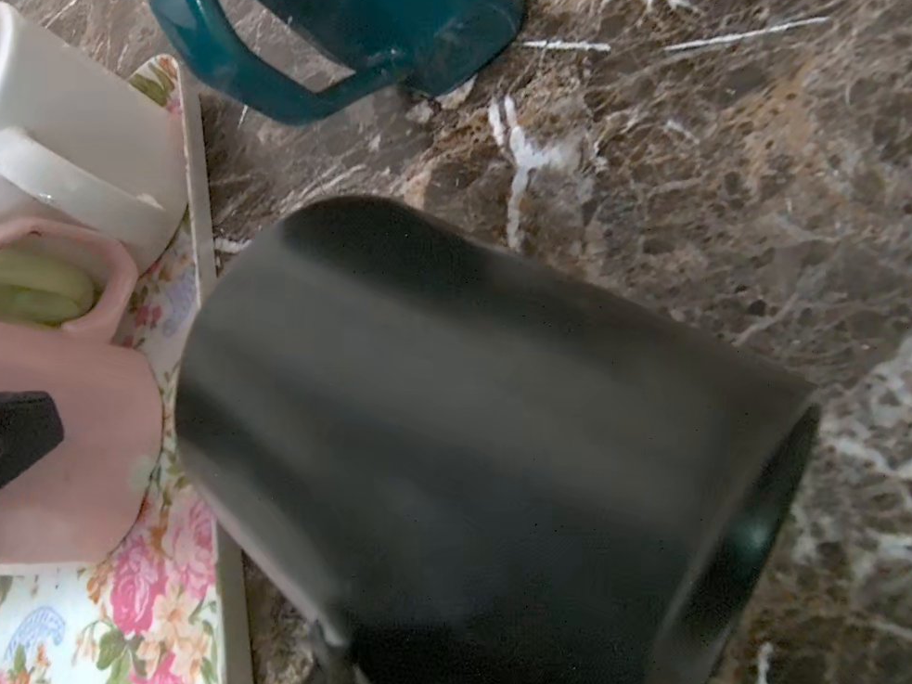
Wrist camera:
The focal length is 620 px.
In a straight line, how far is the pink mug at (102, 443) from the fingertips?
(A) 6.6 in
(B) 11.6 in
(A) 6.6 in

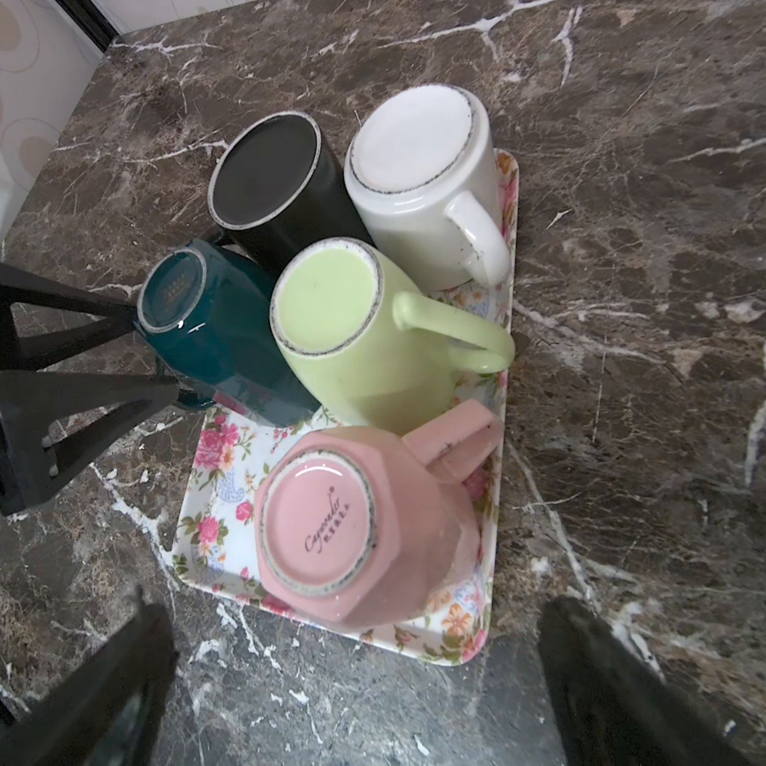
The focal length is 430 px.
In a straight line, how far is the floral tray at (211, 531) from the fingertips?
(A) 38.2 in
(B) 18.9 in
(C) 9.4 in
(C) 9.4 in

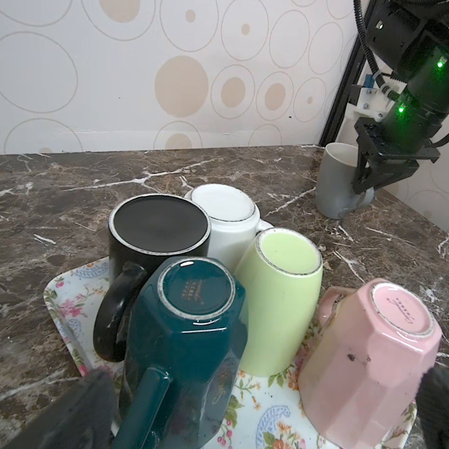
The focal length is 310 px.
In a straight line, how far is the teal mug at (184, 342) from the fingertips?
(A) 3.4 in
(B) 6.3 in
(A) 3.4 in

